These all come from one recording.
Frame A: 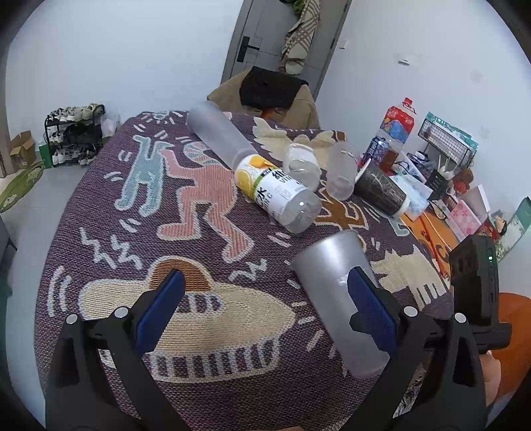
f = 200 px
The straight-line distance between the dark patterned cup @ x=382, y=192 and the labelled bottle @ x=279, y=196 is twenty-six centimetres.
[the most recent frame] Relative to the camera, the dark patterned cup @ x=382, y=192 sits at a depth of thirty-nine centimetres.
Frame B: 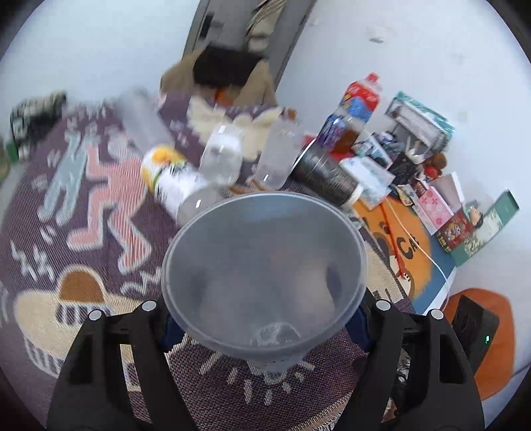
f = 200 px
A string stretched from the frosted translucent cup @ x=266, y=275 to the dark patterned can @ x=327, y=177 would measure twenty-eight centimetres.
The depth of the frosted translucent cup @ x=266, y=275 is thirteen centimetres.
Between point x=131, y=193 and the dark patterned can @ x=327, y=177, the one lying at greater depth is the dark patterned can @ x=327, y=177.
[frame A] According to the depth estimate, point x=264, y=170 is twenty-nine centimetres from the camera.
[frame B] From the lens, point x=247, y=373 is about sixteen centimetres away.
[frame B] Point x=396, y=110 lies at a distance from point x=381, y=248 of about sixty-one centimetres.
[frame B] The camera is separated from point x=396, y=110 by sixty-two centimetres.
